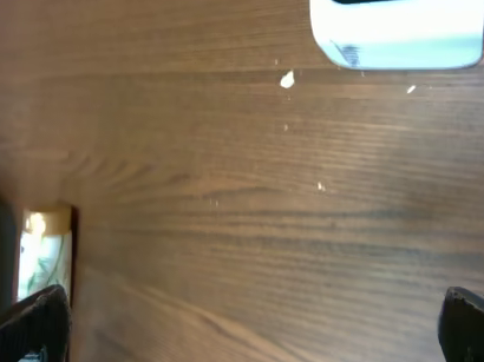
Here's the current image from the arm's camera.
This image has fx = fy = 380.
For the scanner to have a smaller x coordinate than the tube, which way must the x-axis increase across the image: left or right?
left
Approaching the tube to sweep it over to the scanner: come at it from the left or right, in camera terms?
left
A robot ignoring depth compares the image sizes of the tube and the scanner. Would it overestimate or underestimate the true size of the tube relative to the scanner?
underestimate
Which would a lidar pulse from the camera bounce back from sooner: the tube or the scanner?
the scanner
